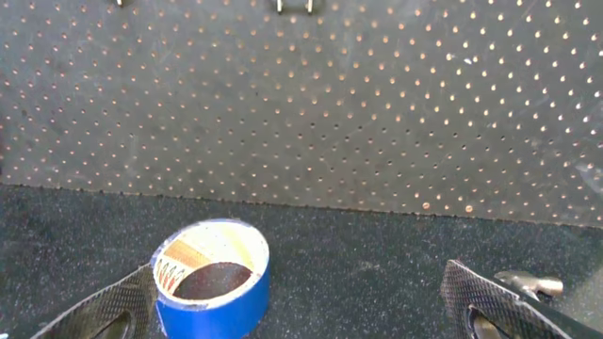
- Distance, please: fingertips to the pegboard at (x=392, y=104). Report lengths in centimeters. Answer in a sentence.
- The separation between the fingertips and the pegboard at (x=392, y=104) measures 25.8 centimeters.
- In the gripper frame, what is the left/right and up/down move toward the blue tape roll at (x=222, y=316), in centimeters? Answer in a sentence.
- The sideways and vertical offset from the gripper's axis to the blue tape roll at (x=222, y=316) is 5.3 centimeters to the left and 11.0 centimeters down.
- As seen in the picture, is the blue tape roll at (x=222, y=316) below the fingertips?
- Yes.
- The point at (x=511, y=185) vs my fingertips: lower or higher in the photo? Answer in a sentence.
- In the photo, the point at (x=511, y=185) appears higher than the fingertips.
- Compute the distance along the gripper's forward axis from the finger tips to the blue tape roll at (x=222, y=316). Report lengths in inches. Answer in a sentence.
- The axial distance from the jaws to the blue tape roll at (x=222, y=316) is 2.4 inches.
